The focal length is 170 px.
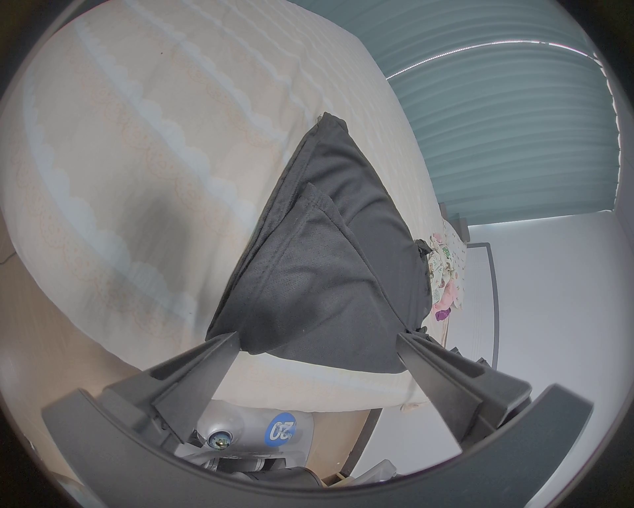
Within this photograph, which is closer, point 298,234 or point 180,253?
point 180,253

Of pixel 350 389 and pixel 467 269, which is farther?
pixel 467 269

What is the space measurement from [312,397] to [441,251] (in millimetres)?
757

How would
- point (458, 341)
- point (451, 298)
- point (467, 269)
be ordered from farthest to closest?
point (467, 269), point (458, 341), point (451, 298)

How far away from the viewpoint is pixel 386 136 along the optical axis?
0.392 metres

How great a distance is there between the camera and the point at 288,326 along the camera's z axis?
12.7 cm

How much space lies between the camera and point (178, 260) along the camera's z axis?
8.7 centimetres

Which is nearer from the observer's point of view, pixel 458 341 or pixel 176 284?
pixel 176 284

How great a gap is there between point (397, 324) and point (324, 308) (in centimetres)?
22.7

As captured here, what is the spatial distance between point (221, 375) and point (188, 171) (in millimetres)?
124

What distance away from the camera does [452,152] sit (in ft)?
3.686

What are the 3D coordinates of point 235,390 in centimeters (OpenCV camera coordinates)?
(-6.3, 10.6, 10.4)

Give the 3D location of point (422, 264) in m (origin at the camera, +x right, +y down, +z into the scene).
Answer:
(0.333, 0.033, 0.485)

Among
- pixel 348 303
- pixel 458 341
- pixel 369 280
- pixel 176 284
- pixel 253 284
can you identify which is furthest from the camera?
pixel 458 341

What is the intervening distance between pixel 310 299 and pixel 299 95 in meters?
0.241

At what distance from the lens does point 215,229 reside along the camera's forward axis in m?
0.105

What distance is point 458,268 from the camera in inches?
45.46

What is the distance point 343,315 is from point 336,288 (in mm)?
34

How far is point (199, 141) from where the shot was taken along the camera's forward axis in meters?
0.095

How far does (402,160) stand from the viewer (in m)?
0.480

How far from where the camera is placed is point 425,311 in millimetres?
493

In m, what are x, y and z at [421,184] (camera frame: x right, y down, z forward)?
(0.482, -0.318, 0.682)

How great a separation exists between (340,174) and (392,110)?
666 mm
